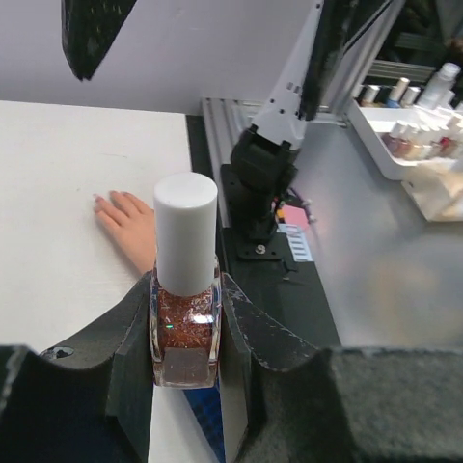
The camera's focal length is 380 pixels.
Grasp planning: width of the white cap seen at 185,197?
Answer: 0.015 m
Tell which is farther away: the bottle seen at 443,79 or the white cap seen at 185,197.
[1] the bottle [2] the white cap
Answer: [1]
